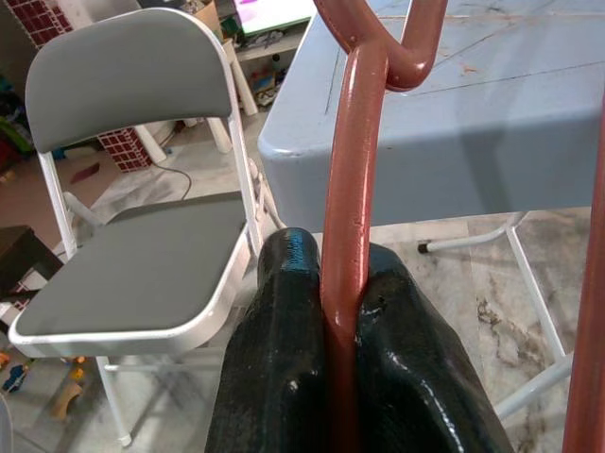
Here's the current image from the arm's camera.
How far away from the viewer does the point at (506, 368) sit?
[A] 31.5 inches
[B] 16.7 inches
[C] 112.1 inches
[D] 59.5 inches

A

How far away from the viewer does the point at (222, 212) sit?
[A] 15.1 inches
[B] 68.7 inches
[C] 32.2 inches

C

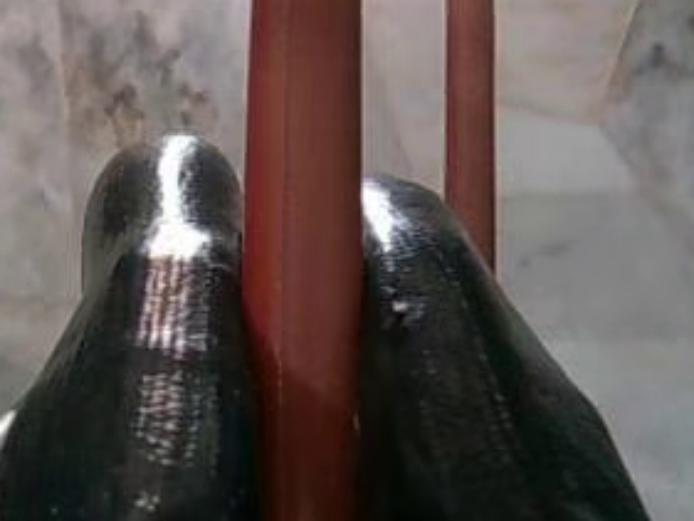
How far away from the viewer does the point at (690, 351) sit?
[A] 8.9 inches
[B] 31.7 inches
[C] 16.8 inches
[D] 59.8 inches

B

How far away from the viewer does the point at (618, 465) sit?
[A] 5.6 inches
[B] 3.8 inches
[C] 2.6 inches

C

